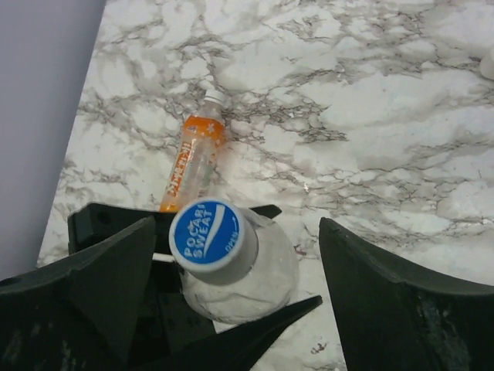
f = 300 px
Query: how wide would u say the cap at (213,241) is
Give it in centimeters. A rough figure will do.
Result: 4 centimeters
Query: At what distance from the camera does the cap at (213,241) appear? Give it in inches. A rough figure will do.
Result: 4 inches
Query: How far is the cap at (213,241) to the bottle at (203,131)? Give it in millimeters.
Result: 351 millimeters
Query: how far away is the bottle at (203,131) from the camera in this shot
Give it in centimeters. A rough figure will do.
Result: 44 centimeters
